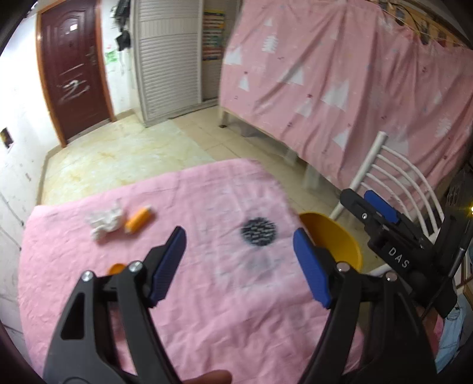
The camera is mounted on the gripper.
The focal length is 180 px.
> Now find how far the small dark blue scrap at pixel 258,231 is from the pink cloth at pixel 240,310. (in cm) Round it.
12 centimetres
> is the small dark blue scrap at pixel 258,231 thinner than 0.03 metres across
no
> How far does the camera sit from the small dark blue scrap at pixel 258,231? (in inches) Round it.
11 inches
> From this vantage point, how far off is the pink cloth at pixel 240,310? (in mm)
181 millimetres
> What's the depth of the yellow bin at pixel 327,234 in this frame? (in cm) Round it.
45 centimetres
